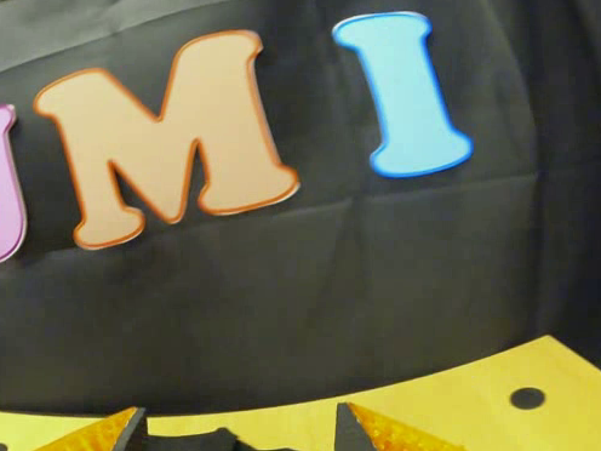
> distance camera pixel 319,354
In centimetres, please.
58.3 centimetres.
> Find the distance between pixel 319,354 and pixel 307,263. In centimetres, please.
16.2 centimetres.
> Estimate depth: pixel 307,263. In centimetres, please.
57.0 centimetres.
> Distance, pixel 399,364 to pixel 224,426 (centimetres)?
29.4 centimetres.
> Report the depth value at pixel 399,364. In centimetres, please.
59.0 centimetres.
